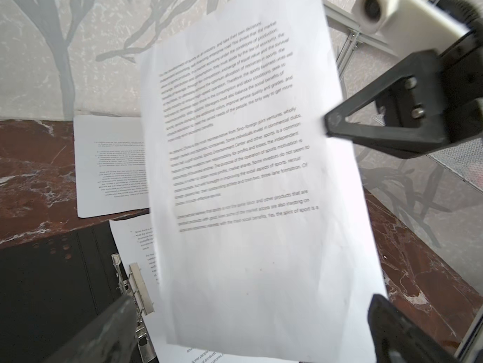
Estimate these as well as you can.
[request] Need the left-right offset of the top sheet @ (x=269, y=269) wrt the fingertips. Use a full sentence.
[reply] To line the gripper up with the top sheet @ (x=269, y=269), it needs to move 0.6 inches to the right.
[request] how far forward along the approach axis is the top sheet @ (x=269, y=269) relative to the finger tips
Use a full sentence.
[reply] The forward offset of the top sheet @ (x=269, y=269) from the gripper's fingertips along the tool axis is 2.7 inches.
